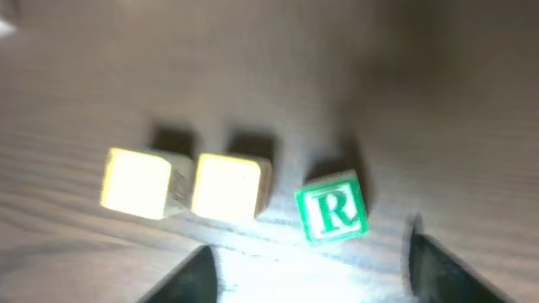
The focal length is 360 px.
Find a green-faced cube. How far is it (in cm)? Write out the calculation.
Location: (330, 204)
Opposite edges: (300, 217), (362, 201)
Size in pixels = √((362 − 300)² + (217 − 201)²) = 64 px
Real size ≈ 3.0 cm
Depth = focal length × real size / size in pixels = 360 × 3.0 / 64 = 16.9 cm
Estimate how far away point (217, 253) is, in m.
0.206
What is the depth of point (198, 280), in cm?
8.0
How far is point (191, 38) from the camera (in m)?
0.210
